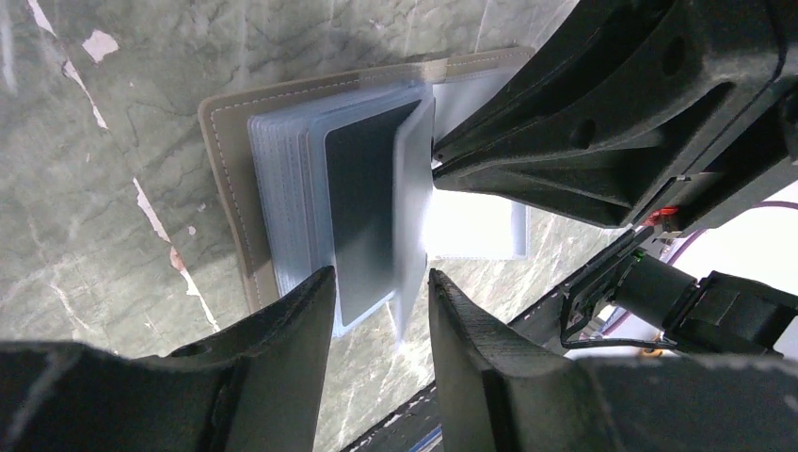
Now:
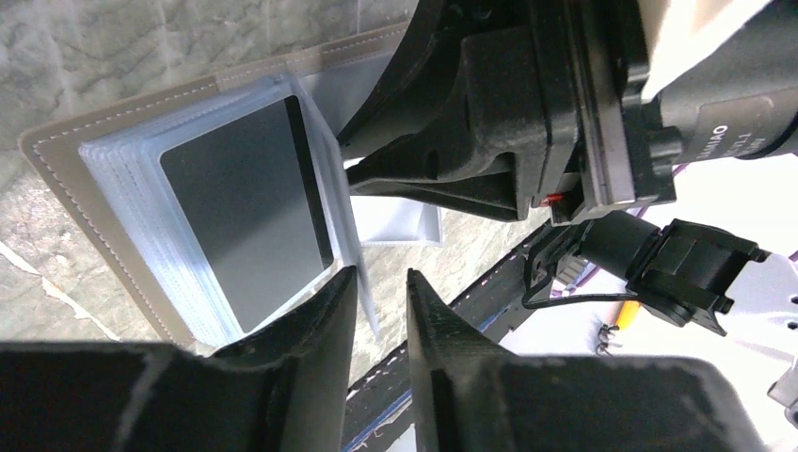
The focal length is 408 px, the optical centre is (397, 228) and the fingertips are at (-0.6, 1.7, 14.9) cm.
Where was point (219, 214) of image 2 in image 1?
[352, 201]
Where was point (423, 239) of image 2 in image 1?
[511, 251]
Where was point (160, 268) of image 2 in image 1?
[284, 251]
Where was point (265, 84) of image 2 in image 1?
[403, 86]
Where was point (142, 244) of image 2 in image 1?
[276, 223]
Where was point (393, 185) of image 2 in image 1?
[499, 178]
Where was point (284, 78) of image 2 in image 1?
[415, 84]
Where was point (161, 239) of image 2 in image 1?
[300, 219]
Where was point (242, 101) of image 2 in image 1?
[387, 97]
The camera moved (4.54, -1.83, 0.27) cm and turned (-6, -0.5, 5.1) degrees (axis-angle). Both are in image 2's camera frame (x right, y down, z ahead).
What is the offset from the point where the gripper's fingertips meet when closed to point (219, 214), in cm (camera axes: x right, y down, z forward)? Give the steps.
Match in image 1: (352, 201)
Lens distortion: small
With the camera's turn undone = (352, 201) rotated by (6, 0.5, -5.1) degrees = (351, 162)
Parallax in x = 351 - 219 = 132 px
Pixels from centre = 351 - 397 = -46 px
Depth = (focal length * move right - pixels from centre * move ahead) / parallax = (408 * 4.54 - (-46) * 0.27) / 132 = (1852.32 - (-12.42)) / 132 = 1864.74 / 132 = 14.1 cm
Right of the camera = (x - centre x) * depth / focal length = (219 - 397) * 14.1 / 408 = -6.2 cm
Down from the camera = (y - centre y) * depth / focal length = (214 - 228) * 14.1 / 408 = -0.5 cm
From the fingertips = (right, down, depth) - fingertips = (-6.2, -0.5, 14.1) - (-0.6, 1.7, 14.9) = (-5.6, -2.2, -0.8) cm
If I closed now, would that point be between the fingertips? no
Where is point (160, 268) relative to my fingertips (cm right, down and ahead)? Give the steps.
Match in image 1: (284, 251)
Lens distortion: small
With the camera's turn undone = (284, 251) rotated by (6, 0.5, -5.1) degrees = (289, 218)
Parallax in x = 289 - 160 = 129 px
Pixels from centre = 289 - 397 = -108 px
Depth = (focal length * move right - pixels from centre * move ahead) / parallax = (408 * 4.54 - (-108) * 0.27) / 129 = (1852.32 - (-29.16)) / 129 = 1881.48 / 129 = 14.6 cm
Right of the camera = (x - centre x) * depth / focal length = (160 - 397) * 14.6 / 408 = -8.5 cm
Down from the camera = (y - centre y) * depth / focal length = (268 - 228) * 14.6 / 408 = 1.4 cm
From the fingertips = (right, down, depth) - fingertips = (-8.5, 1.4, 14.6) - (-0.6, 1.7, 14.9) = (-7.9, -0.3, -0.3) cm
If I closed now, would that point be between the fingertips? no
